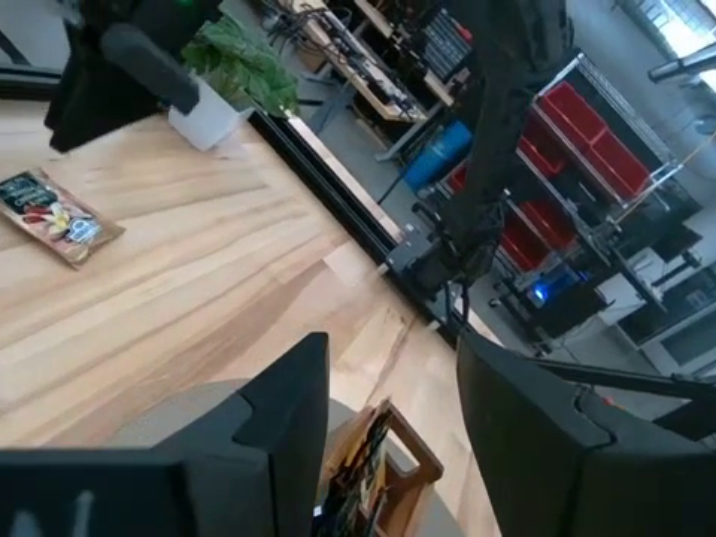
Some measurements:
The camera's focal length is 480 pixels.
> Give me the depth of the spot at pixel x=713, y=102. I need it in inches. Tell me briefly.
Somewhere near 156.2 inches.
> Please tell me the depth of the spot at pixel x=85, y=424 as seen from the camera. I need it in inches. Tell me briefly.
Its depth is about 10.4 inches.
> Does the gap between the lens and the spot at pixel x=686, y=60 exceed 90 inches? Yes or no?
Yes.
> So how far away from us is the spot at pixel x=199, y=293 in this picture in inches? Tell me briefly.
It's 15.6 inches away.
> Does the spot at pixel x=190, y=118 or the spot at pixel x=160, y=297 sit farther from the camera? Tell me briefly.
My answer is the spot at pixel x=190, y=118.
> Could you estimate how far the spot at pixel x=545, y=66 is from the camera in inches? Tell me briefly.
Maybe 17.6 inches.
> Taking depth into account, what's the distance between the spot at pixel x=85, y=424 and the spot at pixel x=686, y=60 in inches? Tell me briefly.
roughly 191.9 inches
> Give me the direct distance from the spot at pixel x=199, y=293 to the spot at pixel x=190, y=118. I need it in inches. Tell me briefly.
9.0 inches or so.
